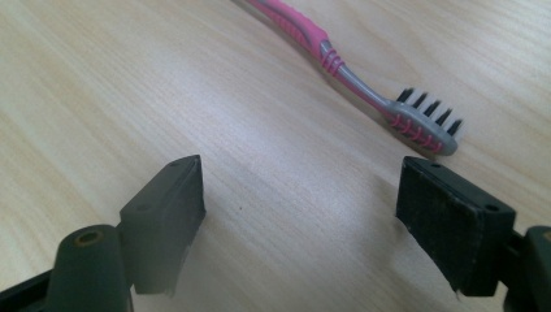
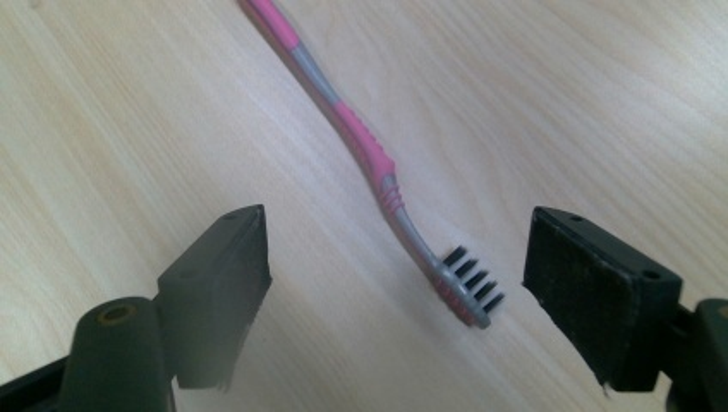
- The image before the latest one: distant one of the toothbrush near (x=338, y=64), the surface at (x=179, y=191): the toothbrush near (x=338, y=64)
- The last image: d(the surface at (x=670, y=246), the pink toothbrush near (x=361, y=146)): 14.2cm
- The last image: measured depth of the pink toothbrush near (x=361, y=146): 15.1cm
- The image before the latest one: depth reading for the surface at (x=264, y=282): 9.9cm
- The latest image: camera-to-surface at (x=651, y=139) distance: 17.2cm
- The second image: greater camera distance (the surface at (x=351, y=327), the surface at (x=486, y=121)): the surface at (x=486, y=121)
